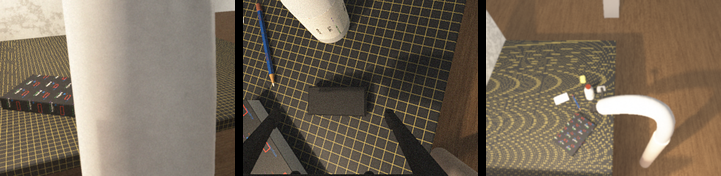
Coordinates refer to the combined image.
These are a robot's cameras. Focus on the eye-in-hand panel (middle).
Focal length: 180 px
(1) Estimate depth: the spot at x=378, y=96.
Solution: 21.6 cm
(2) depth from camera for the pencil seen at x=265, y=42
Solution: 22.7 cm
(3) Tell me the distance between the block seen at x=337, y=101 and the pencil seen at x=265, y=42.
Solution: 13.2 cm
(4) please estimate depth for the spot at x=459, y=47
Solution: 91.4 cm
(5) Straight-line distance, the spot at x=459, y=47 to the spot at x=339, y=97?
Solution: 89.3 cm
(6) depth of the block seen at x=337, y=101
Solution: 20.2 cm
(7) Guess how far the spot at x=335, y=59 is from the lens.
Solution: 22.4 cm
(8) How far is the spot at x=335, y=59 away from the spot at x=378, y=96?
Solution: 7.1 cm
